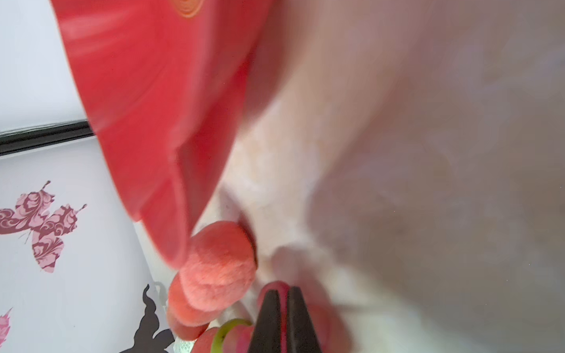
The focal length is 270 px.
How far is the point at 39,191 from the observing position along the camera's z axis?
614 millimetres

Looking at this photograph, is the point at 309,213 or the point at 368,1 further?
the point at 309,213

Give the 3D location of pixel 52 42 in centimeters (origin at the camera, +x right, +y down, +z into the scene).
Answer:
(-40.1, -21.9, 44.9)

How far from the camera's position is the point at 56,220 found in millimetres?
618

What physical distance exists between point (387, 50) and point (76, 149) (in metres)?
0.815

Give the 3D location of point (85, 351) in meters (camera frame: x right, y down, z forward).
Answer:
(-0.408, 0.337, 0.589)

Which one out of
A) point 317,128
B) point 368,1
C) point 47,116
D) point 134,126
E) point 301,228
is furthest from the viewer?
point 47,116

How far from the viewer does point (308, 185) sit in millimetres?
105

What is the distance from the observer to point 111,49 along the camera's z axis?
182mm

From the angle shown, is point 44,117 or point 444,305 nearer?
point 444,305

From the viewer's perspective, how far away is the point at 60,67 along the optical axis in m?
0.501

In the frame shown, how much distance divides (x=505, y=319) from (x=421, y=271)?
0.063ft

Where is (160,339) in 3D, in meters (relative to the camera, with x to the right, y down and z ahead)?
(-0.283, 0.352, 0.658)

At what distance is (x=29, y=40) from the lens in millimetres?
428

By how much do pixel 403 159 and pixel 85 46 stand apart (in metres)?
0.223

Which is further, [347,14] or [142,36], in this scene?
[142,36]

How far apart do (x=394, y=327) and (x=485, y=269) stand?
0.134 ft

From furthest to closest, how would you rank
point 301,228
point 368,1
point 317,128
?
point 301,228, point 317,128, point 368,1

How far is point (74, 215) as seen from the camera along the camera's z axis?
2.088ft

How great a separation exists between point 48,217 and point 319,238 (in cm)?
73.9

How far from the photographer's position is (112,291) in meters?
0.637

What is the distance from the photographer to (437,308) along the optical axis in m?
0.079

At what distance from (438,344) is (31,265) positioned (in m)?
0.767
